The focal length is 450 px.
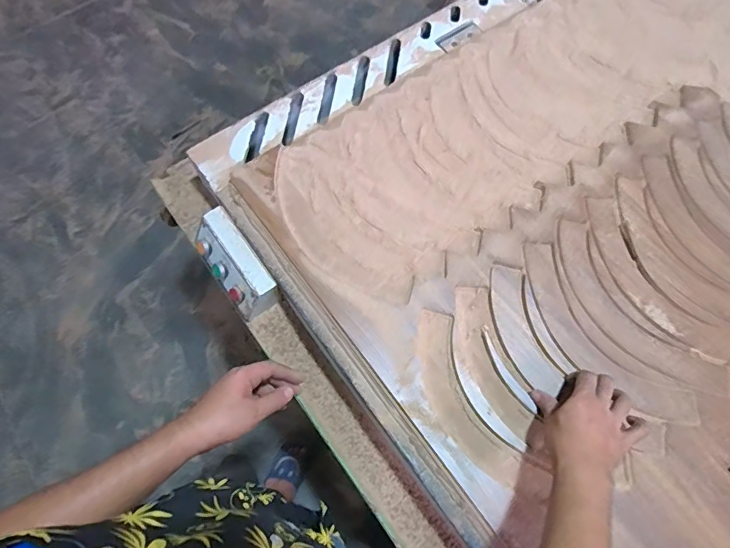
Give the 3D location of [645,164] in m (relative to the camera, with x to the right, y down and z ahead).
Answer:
(0.491, -0.190, 0.810)

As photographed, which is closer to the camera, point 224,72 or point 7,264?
point 7,264

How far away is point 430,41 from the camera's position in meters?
0.97

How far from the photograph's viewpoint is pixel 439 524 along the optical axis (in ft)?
2.39

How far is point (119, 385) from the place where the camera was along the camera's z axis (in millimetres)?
1557

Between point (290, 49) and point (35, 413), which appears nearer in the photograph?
point (35, 413)

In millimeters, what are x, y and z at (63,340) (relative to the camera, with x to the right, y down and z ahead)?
(-1068, 237, 1600)

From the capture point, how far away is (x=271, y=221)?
2.589 ft

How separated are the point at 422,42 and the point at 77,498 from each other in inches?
38.17

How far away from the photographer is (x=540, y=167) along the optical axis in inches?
32.39

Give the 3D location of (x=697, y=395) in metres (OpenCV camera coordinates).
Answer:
(0.487, 0.179, 0.659)

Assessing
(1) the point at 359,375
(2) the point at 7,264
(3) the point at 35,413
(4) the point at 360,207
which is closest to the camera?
(1) the point at 359,375

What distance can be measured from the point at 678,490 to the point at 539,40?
0.84 m

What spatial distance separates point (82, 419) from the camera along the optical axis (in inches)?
59.92

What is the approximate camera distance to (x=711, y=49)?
0.93m

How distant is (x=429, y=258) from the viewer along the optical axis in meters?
0.75

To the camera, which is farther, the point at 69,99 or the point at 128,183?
the point at 69,99

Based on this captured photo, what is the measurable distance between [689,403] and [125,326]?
1.66 m

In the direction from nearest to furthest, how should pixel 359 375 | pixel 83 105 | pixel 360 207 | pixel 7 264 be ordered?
pixel 359 375
pixel 360 207
pixel 7 264
pixel 83 105

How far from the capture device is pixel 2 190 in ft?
6.15

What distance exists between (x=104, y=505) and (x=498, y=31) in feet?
3.44

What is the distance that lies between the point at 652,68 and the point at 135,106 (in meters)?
1.97

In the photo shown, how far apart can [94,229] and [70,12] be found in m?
1.24
